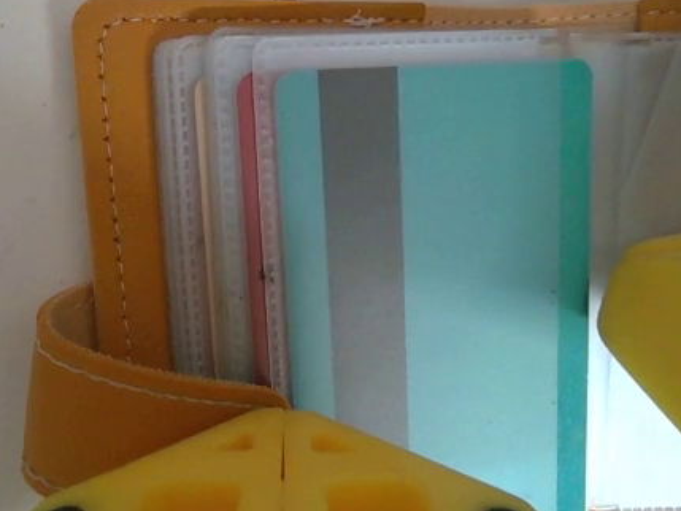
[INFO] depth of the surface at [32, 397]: 81mm
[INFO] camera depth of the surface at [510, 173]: 102mm
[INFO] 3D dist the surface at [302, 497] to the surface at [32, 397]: 40mm
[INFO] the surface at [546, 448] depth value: 115mm
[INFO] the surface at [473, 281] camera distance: 104mm
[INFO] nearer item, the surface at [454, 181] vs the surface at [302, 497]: the surface at [302, 497]
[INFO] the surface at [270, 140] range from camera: 87mm
